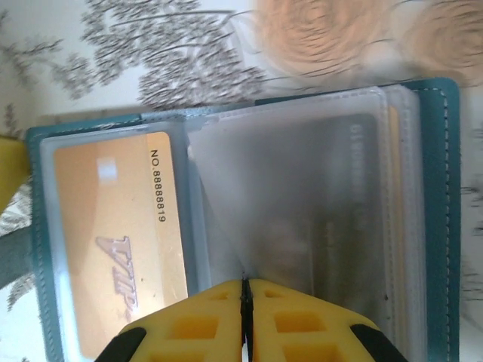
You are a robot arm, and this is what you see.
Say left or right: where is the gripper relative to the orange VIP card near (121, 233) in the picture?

right

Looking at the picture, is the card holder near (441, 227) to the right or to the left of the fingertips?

right

